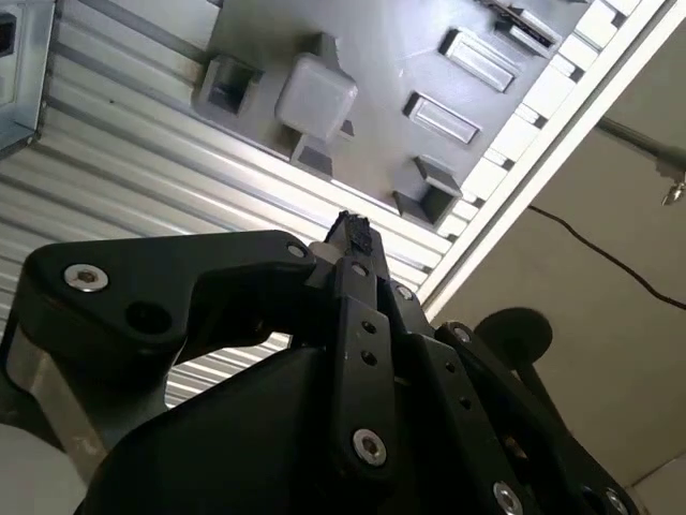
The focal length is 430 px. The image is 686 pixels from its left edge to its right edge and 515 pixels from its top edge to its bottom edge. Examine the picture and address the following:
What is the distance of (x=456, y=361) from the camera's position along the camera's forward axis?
9.5cm

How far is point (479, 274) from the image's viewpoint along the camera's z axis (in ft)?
4.639

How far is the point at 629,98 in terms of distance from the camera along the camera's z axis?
1115 millimetres

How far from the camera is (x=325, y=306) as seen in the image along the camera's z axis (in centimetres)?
10.5

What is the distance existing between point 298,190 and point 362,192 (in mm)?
53

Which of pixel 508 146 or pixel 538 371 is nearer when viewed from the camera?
pixel 508 146

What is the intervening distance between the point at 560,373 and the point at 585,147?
0.993 metres

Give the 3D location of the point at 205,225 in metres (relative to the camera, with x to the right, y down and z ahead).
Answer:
(-0.118, -0.027, 0.367)

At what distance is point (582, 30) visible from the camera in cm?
29.5

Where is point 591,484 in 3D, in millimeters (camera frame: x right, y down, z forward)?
(47, 43, 79)

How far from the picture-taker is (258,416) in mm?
67

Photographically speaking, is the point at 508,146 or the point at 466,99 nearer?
the point at 466,99

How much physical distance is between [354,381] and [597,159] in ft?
4.540

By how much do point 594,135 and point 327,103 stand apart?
1251mm

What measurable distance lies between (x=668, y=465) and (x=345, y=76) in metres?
2.976

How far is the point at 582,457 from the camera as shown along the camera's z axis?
0.085 meters

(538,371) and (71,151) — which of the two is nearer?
(71,151)

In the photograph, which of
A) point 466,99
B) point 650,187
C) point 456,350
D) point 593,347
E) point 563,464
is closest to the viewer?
point 563,464

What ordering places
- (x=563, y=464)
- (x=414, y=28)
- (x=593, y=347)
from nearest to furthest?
(x=563, y=464) < (x=414, y=28) < (x=593, y=347)

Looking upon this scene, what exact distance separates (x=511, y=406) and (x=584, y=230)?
1.453m

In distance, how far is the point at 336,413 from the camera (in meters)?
0.066

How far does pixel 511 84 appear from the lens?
0.300m

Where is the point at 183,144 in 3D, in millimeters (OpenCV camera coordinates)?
(-122, -87, 327)
